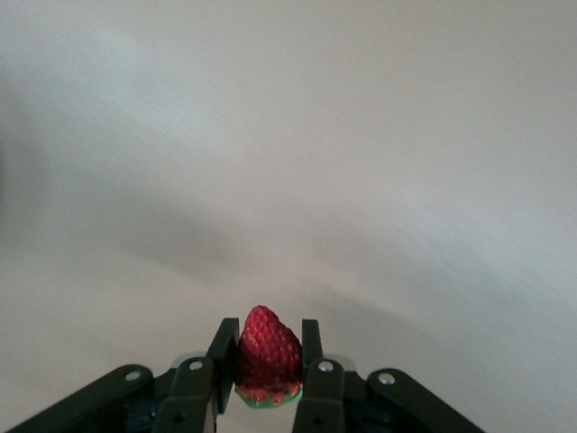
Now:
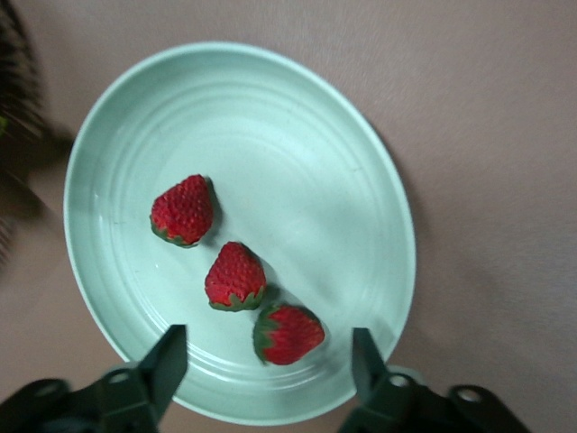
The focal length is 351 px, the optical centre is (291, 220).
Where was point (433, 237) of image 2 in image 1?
out of view
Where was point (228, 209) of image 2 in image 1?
out of view
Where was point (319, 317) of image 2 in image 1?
out of view
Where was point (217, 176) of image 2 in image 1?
out of view
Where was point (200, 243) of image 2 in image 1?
out of view
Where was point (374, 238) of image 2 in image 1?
out of view
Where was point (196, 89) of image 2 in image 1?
out of view
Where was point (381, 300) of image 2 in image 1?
out of view
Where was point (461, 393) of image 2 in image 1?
on the gripper
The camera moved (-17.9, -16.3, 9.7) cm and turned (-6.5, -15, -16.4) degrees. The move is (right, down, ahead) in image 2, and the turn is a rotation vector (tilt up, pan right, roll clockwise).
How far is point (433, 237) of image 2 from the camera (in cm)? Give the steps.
Match in image 1: out of view, so can't triangulate
Depth by eye ~ 16.9 cm
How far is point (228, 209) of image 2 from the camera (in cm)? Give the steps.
Match in image 1: out of view, so can't triangulate
Depth by eye ~ 19.4 cm
